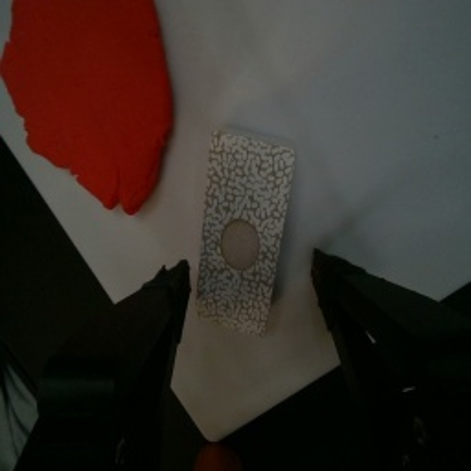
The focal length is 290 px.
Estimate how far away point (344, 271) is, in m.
0.12
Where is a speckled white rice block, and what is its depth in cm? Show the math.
Position in the image: (241, 230)
Opposite edges: (203, 228), (280, 236)
Span in the image = sqrt((280 - 203)^2 + (236 - 228)^2) = 77 px
Physical span: about 3.6 cm
Depth = focal length * physical span / span in the image = 290 * 3.6 / 77 = 13.6 cm
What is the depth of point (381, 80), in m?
0.12
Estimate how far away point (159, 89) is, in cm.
13.7
